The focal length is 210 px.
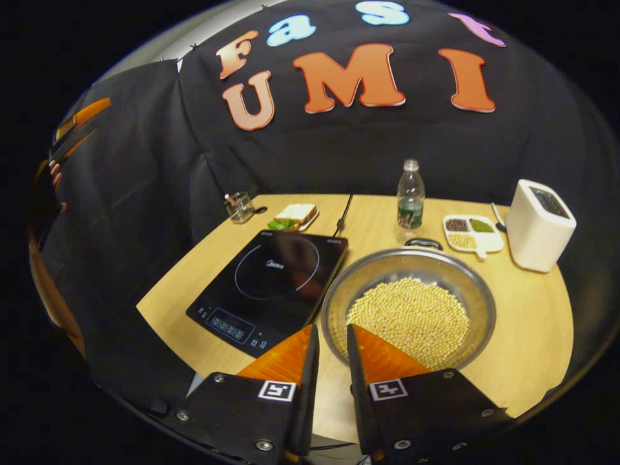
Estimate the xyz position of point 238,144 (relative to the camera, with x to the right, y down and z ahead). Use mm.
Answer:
(-299, -404, 739)

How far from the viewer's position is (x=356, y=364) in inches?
3.24

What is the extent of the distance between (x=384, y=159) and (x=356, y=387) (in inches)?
27.80

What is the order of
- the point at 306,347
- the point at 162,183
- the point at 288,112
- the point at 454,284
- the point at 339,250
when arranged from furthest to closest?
1. the point at 162,183
2. the point at 288,112
3. the point at 339,250
4. the point at 454,284
5. the point at 306,347

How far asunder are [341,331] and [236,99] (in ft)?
2.827

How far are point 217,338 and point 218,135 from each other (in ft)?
2.724

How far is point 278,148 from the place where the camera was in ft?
2.336

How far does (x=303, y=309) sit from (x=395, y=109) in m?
0.658

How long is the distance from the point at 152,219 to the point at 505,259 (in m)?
1.317

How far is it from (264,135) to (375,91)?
431mm

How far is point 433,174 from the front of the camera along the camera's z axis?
0.588m

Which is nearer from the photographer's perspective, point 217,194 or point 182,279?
point 182,279

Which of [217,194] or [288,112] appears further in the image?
[217,194]

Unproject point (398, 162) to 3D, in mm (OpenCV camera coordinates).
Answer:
(294, -274, 616)

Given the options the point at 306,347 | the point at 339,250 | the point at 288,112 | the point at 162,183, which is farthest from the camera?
the point at 162,183

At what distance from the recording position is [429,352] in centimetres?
19.7

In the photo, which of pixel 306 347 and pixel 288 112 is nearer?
pixel 306 347

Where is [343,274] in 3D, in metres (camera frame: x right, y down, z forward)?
(0.053, 0.075, 0.315)

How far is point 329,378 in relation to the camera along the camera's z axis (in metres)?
0.227

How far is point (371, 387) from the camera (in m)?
0.057

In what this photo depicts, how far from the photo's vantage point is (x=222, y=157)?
0.802 metres

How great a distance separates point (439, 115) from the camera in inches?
17.58

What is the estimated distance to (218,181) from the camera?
0.905m
